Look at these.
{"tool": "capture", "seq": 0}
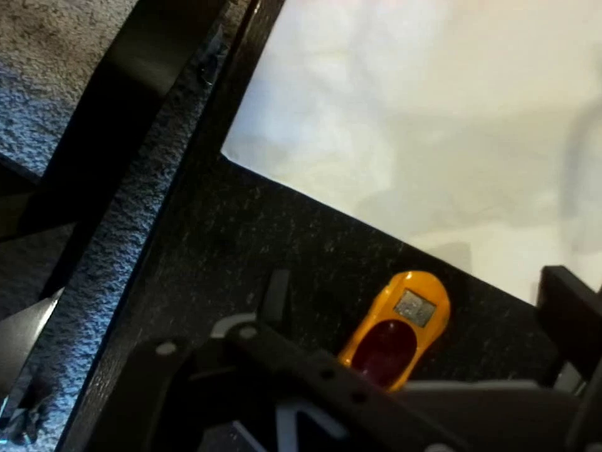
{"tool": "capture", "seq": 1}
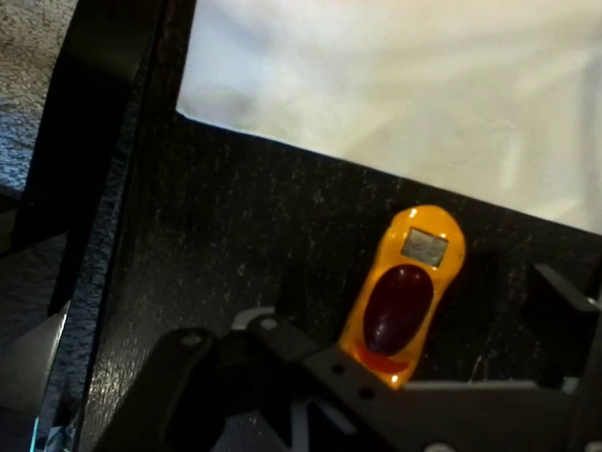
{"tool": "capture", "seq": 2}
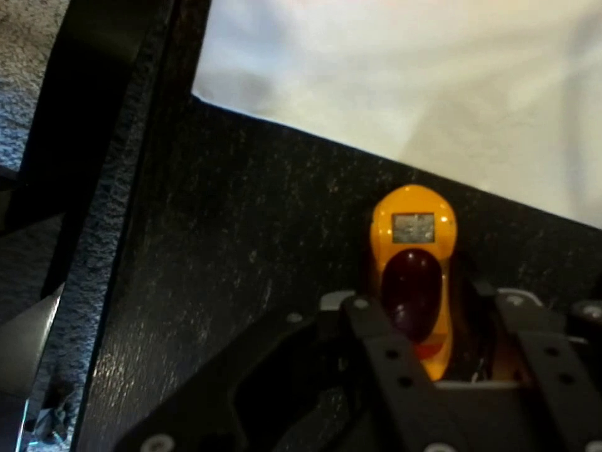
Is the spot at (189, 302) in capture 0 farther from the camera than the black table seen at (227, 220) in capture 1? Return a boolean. true
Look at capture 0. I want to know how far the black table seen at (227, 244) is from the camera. 0.195 meters
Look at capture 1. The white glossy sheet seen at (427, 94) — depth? 0.159 meters
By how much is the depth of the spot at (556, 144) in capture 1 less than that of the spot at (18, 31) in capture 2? 0.392 meters
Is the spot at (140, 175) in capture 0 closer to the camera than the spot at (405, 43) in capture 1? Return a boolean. false
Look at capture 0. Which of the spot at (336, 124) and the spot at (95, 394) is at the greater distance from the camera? the spot at (95, 394)
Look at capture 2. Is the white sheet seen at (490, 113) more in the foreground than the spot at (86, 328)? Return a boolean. true
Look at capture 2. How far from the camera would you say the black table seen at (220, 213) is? 0.173 meters
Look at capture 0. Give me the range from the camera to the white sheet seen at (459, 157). 0.181 meters
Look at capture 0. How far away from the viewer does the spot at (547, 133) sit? 0.178 meters
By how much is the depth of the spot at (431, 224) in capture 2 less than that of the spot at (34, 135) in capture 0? 0.450 meters
